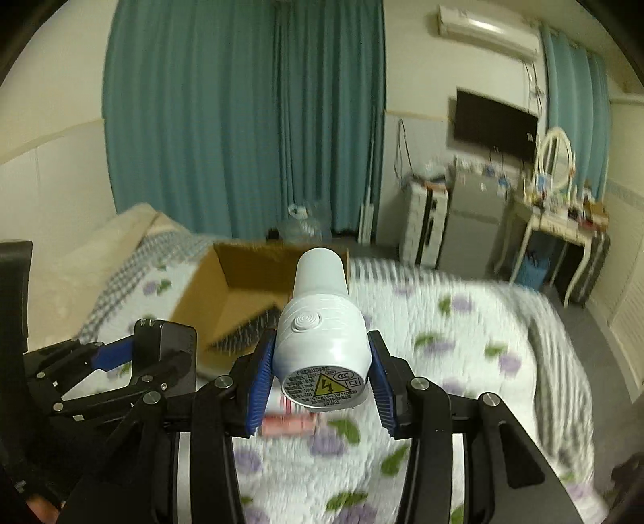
depth of the point at (x=503, y=383) ... 244 mm
sensor-to-point at (x=509, y=200) distance ... 1493 mm
greater camera distance (the adapter at pixel (x=169, y=343), the box at pixel (x=201, y=281)) ... the box
deeper object, the point at (x=366, y=74) vs the dark hairbrush at pixel (x=248, y=327) ... the point at (x=366, y=74)
distance the dark hairbrush at pixel (x=248, y=327) to the adapter at pixel (x=169, y=343) ... 209 mm
straight-line distance the point at (x=238, y=458) to the box at pixel (x=201, y=281) ... 255 mm
range the point at (x=210, y=253) to the point at (x=509, y=200) ... 2075 mm
